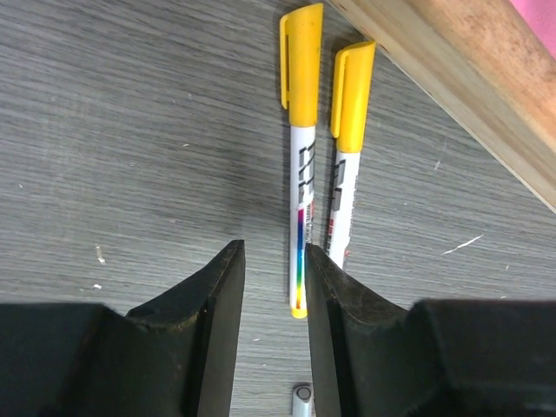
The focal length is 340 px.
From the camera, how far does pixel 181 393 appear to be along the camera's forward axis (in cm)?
6.5

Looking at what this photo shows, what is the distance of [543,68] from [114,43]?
0.134 m

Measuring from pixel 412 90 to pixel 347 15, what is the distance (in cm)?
4.4

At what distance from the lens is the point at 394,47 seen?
0.120 metres

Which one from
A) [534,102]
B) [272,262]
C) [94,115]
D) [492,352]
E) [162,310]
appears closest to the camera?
[492,352]

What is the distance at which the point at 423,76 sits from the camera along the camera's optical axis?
0.127 metres

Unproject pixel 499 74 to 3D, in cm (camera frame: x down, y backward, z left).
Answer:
(-3.8, -9.3, -6.1)

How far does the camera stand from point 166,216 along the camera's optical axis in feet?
0.484

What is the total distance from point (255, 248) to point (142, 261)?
0.052 meters

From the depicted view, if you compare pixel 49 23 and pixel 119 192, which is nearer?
pixel 49 23

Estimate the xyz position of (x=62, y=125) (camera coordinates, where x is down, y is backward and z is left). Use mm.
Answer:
(-31, -124, 79)

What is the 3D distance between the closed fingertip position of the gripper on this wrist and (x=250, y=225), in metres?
0.016

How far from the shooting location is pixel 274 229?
6.33 inches

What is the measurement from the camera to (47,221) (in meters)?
0.138

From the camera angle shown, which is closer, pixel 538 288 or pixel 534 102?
pixel 534 102

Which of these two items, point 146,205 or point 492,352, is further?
point 146,205

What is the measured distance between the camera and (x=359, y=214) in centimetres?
16.6

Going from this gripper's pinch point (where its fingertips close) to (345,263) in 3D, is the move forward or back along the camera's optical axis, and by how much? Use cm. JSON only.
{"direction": "forward", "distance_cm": 2.5}

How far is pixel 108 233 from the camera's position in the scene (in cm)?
14.5

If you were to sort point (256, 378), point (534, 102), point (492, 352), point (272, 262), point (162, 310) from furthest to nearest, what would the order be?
point (256, 378), point (272, 262), point (534, 102), point (162, 310), point (492, 352)

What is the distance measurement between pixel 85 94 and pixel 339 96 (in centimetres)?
9.3

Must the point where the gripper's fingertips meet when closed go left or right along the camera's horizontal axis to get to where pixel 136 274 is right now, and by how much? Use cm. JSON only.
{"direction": "left", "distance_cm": 6.3}

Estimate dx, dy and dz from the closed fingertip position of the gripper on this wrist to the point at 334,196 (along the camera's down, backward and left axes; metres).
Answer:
(-0.023, -0.005, -0.027)

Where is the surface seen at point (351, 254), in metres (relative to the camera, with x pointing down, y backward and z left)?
(0.023, -0.176, -0.038)

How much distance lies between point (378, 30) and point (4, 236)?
16.4cm

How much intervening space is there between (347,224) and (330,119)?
0.048 m

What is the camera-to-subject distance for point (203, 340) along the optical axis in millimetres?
72
